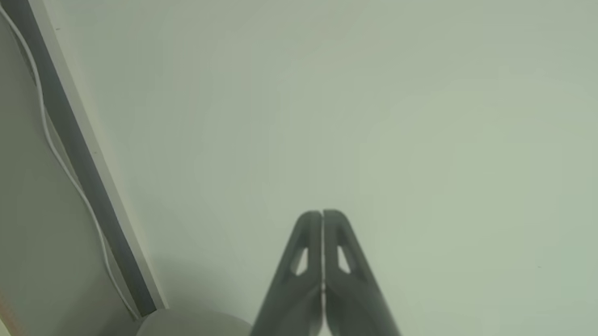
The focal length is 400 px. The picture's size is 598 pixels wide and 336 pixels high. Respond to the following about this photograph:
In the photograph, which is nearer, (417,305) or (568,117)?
(568,117)

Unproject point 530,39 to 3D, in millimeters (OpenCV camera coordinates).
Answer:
(340, -190, 558)

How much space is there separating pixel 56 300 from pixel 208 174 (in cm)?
33.3

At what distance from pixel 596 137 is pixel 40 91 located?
36.07 inches

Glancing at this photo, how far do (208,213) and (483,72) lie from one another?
551 millimetres

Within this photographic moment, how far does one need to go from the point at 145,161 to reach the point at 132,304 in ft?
1.224

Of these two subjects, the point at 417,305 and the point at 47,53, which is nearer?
the point at 47,53

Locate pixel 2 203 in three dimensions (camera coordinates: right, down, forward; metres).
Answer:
(-0.434, 0.053, 0.594)

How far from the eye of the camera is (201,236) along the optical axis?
81.2 cm

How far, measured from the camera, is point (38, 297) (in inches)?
25.21

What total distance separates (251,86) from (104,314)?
1.829 feet

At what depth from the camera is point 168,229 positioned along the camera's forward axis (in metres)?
0.816

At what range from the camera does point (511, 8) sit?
544mm

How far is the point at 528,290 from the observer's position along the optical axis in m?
0.776

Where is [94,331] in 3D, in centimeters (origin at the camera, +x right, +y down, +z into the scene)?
(-39.5, 31.9, 76.8)

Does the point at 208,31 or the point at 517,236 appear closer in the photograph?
the point at 208,31

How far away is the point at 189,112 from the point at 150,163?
0.445 feet

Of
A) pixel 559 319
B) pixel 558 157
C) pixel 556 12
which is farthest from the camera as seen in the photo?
pixel 559 319

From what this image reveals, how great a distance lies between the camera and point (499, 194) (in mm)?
683

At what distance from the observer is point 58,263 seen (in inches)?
27.34

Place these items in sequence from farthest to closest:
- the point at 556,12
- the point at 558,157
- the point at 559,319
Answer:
the point at 559,319, the point at 558,157, the point at 556,12

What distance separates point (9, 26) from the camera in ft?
2.068

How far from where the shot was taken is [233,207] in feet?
2.520
